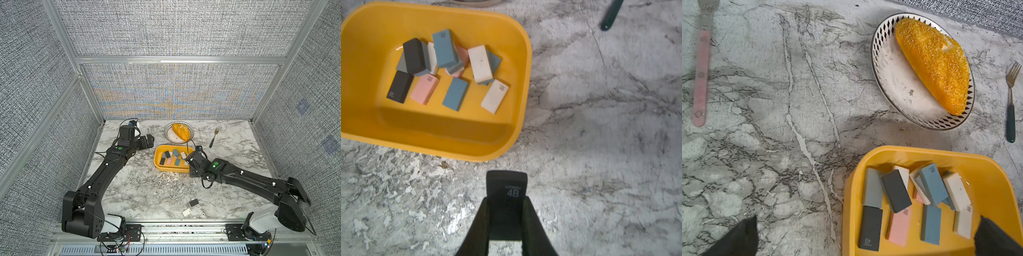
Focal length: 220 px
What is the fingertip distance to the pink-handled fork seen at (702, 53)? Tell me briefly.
The pink-handled fork seen at (702, 53) is located 27.9 cm from the end effector's fingertips.
